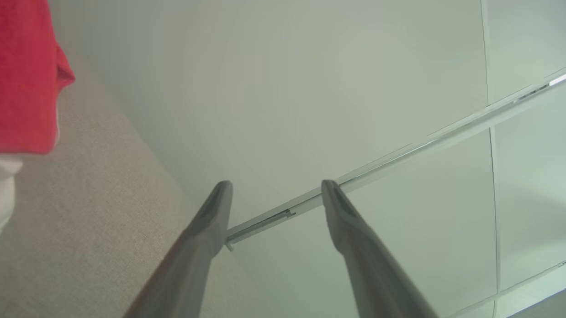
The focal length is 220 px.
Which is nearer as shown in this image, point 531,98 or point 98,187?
point 98,187

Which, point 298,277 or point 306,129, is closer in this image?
point 306,129

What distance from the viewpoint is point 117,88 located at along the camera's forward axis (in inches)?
22.37

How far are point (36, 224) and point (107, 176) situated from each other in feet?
0.319

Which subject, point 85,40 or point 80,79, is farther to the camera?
point 85,40

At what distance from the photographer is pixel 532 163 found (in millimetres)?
863

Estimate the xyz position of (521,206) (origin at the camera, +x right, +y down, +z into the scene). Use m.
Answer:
(1.045, 0.207, 0.938)

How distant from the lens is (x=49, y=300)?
142mm

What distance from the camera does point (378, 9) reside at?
1.966 ft

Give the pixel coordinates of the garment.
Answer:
(20, 75)

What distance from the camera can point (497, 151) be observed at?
32.40 inches

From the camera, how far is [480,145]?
80.7 cm

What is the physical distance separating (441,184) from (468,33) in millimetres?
504

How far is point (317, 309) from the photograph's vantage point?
0.990 meters

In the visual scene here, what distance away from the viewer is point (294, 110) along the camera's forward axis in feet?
2.175

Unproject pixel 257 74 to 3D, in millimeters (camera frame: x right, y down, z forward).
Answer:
(-67, -227, 613)

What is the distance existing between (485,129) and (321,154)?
606mm

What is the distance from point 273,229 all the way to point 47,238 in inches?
27.21
